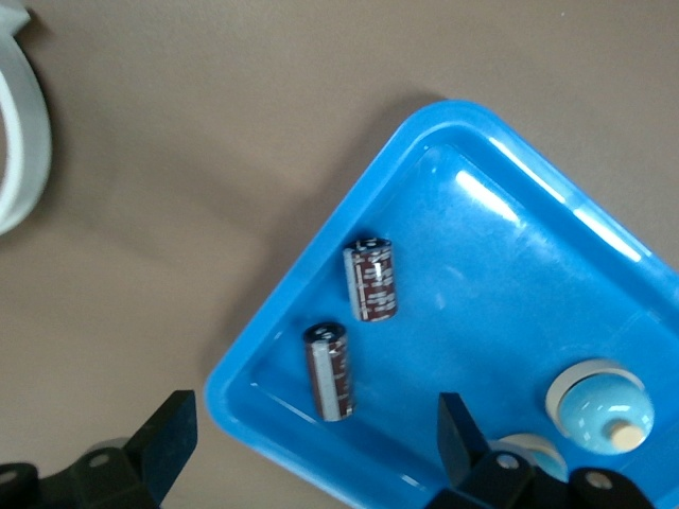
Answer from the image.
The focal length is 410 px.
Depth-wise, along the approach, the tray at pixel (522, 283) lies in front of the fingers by 111 millimeters.
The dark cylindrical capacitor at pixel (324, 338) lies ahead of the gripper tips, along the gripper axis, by 99 millimeters.
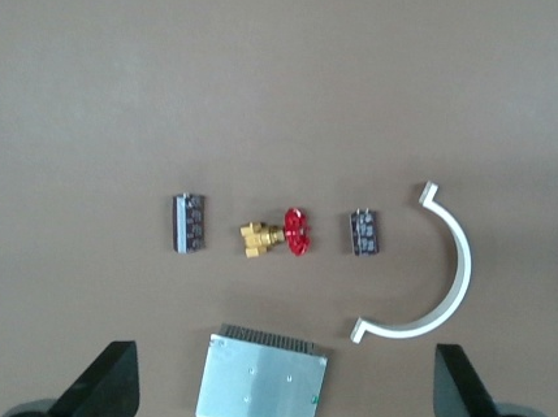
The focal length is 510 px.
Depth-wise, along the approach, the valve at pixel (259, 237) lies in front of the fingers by 386 millimeters.
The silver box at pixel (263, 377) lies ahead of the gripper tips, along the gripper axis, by 372 millimeters.
